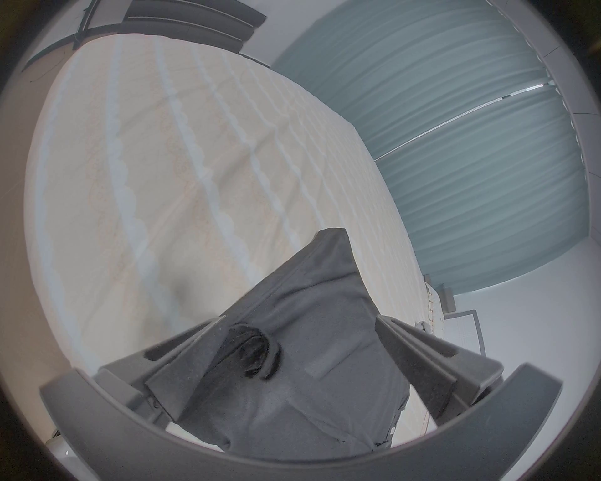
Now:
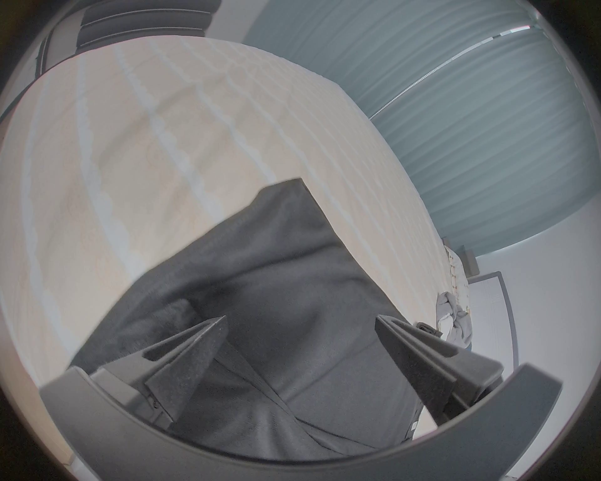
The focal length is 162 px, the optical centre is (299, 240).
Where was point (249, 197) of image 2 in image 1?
[312, 235]
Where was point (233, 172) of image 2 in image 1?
[304, 216]
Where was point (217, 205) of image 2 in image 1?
[298, 240]
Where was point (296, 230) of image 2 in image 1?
[339, 262]
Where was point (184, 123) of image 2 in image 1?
[272, 168]
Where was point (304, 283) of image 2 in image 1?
[340, 295]
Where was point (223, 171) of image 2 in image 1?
[299, 215]
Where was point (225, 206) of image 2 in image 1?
[302, 241]
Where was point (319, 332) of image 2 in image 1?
[346, 327]
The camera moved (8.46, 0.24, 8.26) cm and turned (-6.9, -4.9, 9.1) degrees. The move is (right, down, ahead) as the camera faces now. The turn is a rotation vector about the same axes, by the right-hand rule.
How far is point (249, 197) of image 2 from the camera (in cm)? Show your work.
In image 1: (312, 235)
Lens distortion: small
Without the rotation = (312, 235) rotated by (6.9, 4.9, -9.1) degrees = (324, 212)
Shift in x = 324 - 249 = 75 px
Pixels from centre = 324 - 299 = 25 px
Depth = (focal length × move right - pixels from centre × move ahead) / shift = (162 × 8.46 - 25 × 8.26) / 75 = (1370.52 - 206.5) / 75 = 1164.02 / 75 = 15.5 cm
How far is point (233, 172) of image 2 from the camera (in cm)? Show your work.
In image 1: (304, 216)
Lens distortion: too large to triangulate
Depth by eye ≈ 14.7 cm
